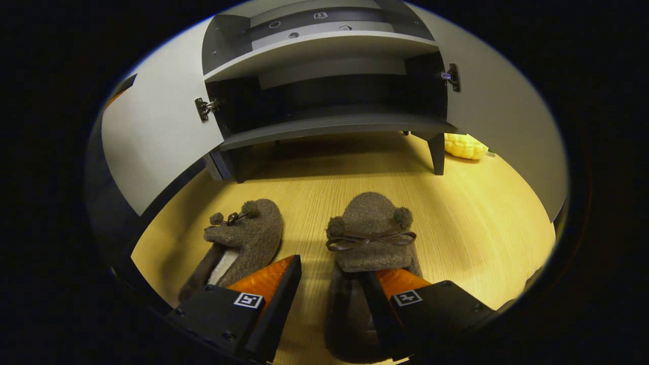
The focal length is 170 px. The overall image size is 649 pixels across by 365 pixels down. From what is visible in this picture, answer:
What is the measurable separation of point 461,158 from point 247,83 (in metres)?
0.66

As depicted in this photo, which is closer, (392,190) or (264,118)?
(392,190)

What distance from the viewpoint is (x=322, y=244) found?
207 mm

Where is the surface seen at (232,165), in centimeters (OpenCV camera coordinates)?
(-24.3, -6.3, 37.3)

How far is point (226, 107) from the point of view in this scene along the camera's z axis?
0.29 metres

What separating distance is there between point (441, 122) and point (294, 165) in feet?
1.14

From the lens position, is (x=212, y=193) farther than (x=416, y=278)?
Yes

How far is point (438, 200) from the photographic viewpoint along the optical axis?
0.723 ft

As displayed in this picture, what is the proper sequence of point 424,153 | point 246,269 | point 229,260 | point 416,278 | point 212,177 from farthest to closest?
point 212,177, point 424,153, point 229,260, point 246,269, point 416,278

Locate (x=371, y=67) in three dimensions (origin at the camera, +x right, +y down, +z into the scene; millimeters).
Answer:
(138, -401, 339)

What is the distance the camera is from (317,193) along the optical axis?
0.30 m

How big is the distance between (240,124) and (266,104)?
169mm

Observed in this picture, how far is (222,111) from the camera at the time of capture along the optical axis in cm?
28.2

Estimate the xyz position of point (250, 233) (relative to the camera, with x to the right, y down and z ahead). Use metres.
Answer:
(-0.086, 0.060, 0.163)

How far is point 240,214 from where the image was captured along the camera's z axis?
176 mm

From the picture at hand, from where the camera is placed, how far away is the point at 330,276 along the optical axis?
0.17 metres

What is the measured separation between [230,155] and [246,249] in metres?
0.32

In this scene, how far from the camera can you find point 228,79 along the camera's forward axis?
0.903 feet

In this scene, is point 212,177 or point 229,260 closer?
point 229,260

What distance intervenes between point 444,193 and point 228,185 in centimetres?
49.9

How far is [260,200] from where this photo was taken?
23.1cm

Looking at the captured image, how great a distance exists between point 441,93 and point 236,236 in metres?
0.39

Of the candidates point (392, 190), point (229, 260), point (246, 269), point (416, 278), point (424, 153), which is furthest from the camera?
point (424, 153)
